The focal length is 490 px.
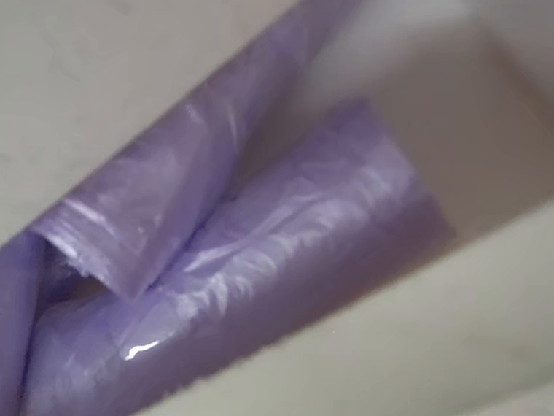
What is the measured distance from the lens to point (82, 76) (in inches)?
2.36

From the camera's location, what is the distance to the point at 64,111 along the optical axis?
0.06 metres

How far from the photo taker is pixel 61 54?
56 millimetres

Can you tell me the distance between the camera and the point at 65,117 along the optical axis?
0.06 metres

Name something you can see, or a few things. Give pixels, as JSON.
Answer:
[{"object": "open drawer", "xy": [309, 371]}]

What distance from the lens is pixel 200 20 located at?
0.06 m

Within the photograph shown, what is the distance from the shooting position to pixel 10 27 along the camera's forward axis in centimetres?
5.0
